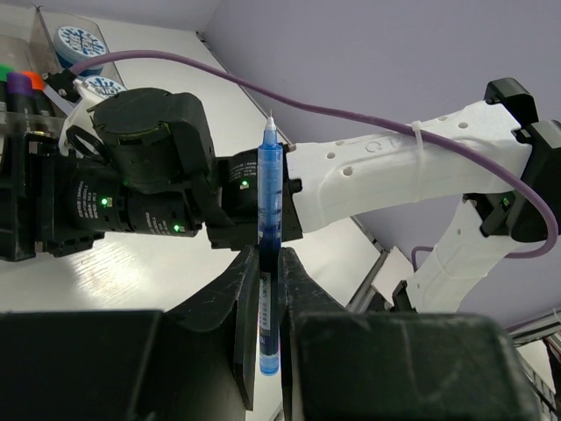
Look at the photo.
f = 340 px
The camera sees the blue pen at column 270, row 188 at a depth of 13 centimeters.
Of the point at column 426, row 67 and the point at column 150, row 266, the one farther from the camera is the point at column 426, row 67.
The point at column 230, row 96 sits 77 centimeters from the camera.
The camera is separated from the point at column 238, row 146 by 68 centimeters.
The camera is separated from the point at column 450, row 254 by 38 centimeters.
The point at column 166, row 225 sits 27 centimeters from the camera.
The distance from the camera to the point at column 250, row 49 is 84 centimeters.
